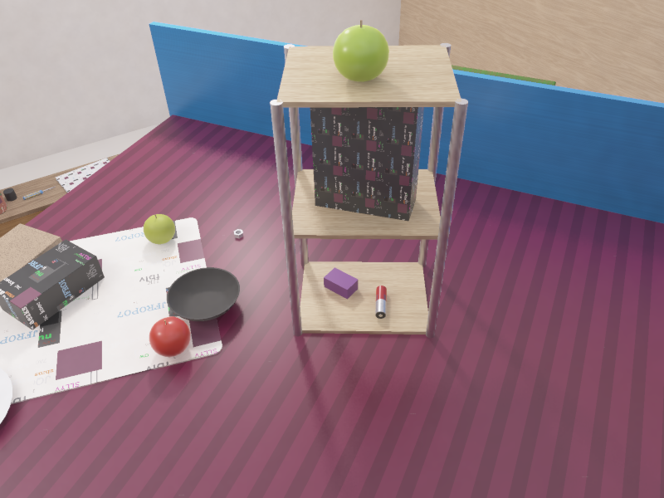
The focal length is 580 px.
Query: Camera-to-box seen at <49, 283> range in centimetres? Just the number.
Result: 111.8
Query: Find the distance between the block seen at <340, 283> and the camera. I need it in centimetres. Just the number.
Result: 114.3
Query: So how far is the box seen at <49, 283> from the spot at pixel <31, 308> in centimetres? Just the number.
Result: 5.6
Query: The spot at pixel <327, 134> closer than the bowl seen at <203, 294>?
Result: yes
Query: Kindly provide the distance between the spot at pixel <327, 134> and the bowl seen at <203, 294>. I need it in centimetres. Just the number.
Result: 45.9
